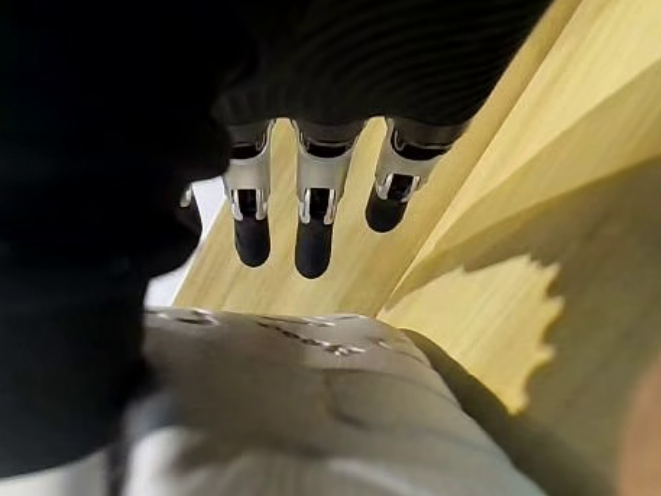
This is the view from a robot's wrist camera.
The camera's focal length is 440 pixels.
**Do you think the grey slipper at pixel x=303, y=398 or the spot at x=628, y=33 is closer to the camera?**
grey slipper at pixel x=303, y=398

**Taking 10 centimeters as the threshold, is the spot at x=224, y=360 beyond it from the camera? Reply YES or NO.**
NO

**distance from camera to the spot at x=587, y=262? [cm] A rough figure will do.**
7

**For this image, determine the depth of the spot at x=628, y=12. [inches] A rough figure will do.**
4

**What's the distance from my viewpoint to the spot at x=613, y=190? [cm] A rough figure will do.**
8

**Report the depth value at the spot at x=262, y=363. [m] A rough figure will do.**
0.07

